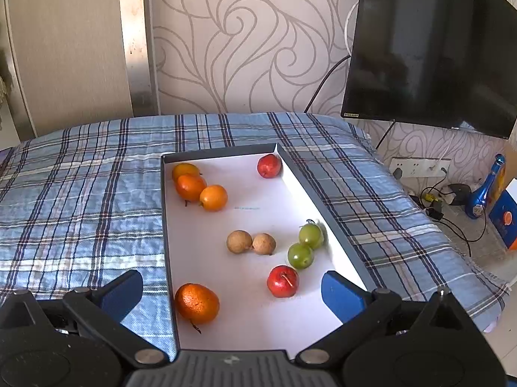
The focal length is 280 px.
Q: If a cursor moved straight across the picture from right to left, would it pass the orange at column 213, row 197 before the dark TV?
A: no
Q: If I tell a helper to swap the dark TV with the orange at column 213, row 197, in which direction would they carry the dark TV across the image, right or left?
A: left
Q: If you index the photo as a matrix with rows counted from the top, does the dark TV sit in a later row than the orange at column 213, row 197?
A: no
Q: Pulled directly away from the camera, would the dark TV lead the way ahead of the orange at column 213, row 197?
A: yes
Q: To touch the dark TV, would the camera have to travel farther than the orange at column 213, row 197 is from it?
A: yes
